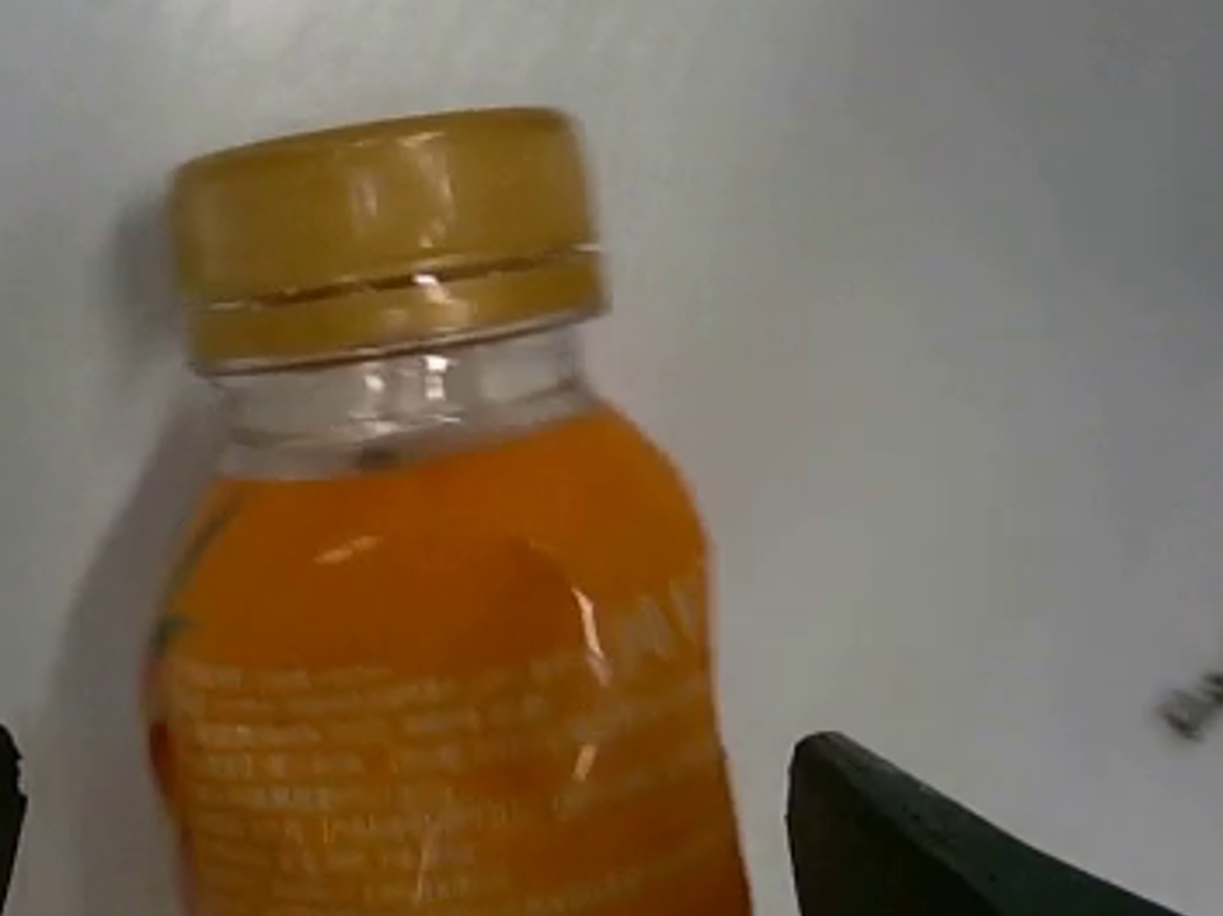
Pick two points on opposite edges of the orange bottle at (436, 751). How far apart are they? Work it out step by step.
Actual size ~ 5.0 cm
Edges: (160, 793), (715, 709)
Size in pixels = sqrt((715 - 160)**2 + (793 - 709)**2) = 561 px
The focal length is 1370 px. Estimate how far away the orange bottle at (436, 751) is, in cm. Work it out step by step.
Depth = focal length * actual size / size in pixels = 1370 * 5.0 / 561 = 12.2 cm
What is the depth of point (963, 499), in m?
0.178
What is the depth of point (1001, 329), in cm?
17.0
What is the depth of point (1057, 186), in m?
0.165
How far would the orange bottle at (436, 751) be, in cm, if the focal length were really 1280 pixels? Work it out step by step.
Depth = focal length * actual size / size in pixels = 1280 * 5.0 / 561 = 11.4 cm
